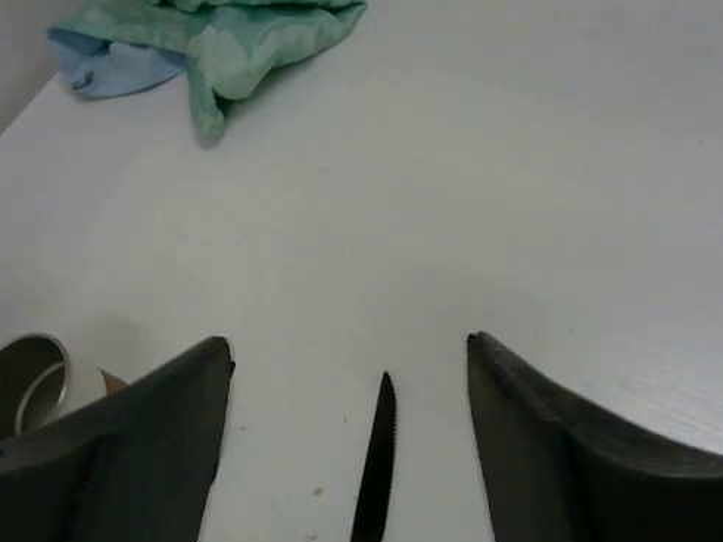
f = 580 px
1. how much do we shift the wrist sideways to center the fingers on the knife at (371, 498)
right 0.8 centimeters
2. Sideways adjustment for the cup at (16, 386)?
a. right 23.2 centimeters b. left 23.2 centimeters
b
